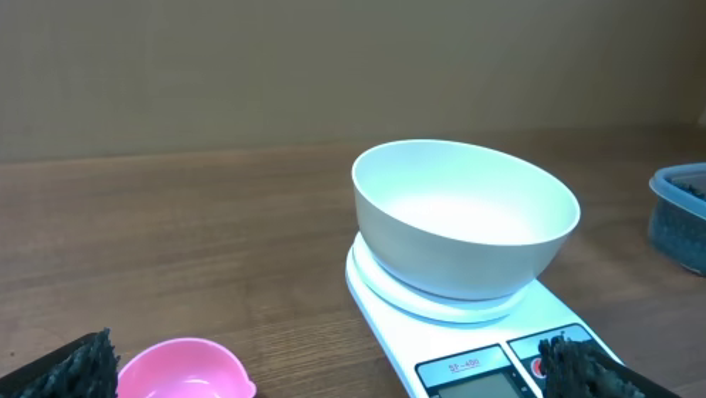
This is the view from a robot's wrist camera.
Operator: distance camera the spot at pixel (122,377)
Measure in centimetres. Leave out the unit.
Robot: 24.3
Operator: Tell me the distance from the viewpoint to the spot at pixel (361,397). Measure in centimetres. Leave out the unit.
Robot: 29.6
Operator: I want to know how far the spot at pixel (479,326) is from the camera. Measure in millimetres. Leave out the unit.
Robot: 329
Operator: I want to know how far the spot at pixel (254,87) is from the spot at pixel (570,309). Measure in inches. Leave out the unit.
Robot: 17.3
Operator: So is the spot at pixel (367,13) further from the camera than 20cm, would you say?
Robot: yep
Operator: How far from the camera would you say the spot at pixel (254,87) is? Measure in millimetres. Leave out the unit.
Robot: 594
